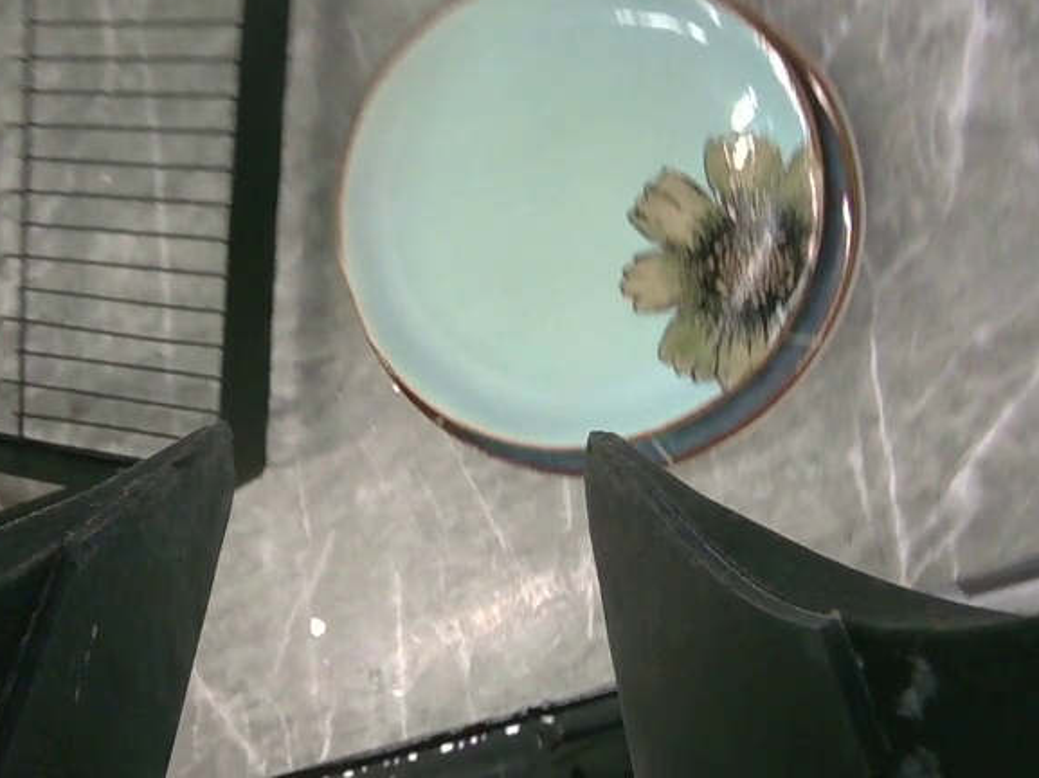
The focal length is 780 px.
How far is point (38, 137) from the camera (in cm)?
44.5
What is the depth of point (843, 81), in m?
0.332
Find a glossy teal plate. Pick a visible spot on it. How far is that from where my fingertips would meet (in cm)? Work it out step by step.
Where the fingertips would meet: at (405, 440), depth ≈ 14.9 cm
Glossy teal plate: at (582, 220), depth ≈ 33.5 cm
Forward = object depth - fingertip depth = 33.5 - 14.9 = 18.6 cm
Right of the fingertips ≈ 6.9 cm
Down from the fingertips ≈ -7.1 cm
Straight-line distance = sqrt(forward^2 + right^2 + down^2) = sqrt(18.6^2 + 6.9^2 + (-7.1)^2) = 21.1 cm
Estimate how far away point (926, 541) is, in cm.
33.9
